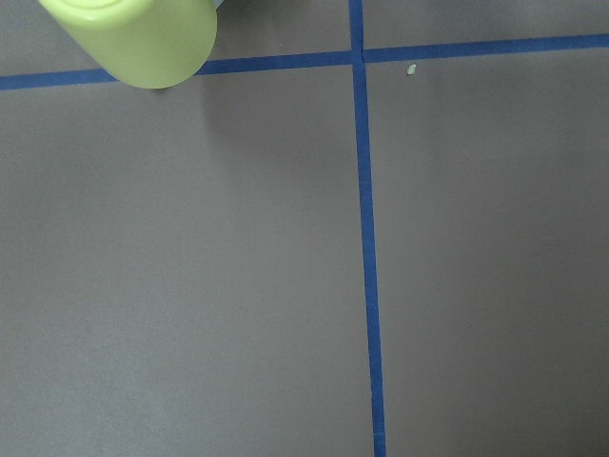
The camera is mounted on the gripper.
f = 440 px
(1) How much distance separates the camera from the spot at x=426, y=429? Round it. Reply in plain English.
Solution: The camera is separated from the spot at x=426, y=429 by 37 centimeters.
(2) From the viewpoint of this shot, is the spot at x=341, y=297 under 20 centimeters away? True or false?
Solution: False
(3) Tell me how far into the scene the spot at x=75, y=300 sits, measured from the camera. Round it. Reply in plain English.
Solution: The spot at x=75, y=300 sits 35 centimeters from the camera.
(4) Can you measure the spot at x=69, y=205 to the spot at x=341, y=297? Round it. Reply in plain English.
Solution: The spot at x=69, y=205 and the spot at x=341, y=297 are 22 centimeters apart.
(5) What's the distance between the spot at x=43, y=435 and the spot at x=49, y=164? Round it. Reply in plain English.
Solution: The distance from the spot at x=43, y=435 to the spot at x=49, y=164 is 22 centimeters.
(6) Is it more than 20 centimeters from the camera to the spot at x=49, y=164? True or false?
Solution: True
